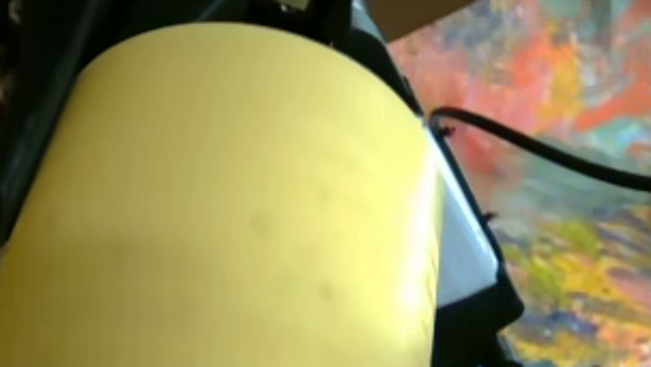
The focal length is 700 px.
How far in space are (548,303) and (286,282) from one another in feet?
12.401

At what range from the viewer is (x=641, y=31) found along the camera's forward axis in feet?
11.100

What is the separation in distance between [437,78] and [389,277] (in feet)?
11.318

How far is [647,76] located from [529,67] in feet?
1.761

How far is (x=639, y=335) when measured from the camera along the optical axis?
3.641 meters

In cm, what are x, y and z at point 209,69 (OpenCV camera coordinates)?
(-1.7, -1.7, 10.2)

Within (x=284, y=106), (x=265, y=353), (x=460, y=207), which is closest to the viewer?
(x=265, y=353)

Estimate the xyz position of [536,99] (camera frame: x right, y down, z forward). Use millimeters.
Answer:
(997, -400, 3476)

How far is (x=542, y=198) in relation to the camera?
11.587 ft

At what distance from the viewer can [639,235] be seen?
354.5cm

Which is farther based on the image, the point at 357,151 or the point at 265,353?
the point at 357,151

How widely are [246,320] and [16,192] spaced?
0.051 m

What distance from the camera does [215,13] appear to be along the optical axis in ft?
0.464

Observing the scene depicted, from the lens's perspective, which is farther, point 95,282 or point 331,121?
point 331,121

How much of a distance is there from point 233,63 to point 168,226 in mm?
30

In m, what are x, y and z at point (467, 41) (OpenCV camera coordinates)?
(0.662, -0.672, 3.418)

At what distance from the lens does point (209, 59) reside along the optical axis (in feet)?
0.339

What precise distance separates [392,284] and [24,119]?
66mm

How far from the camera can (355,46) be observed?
0.273 m

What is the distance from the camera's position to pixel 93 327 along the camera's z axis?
0.076 metres

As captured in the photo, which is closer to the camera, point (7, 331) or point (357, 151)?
point (7, 331)

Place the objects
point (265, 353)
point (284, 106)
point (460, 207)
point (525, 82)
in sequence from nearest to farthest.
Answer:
point (265, 353)
point (284, 106)
point (460, 207)
point (525, 82)

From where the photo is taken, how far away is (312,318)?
82 mm
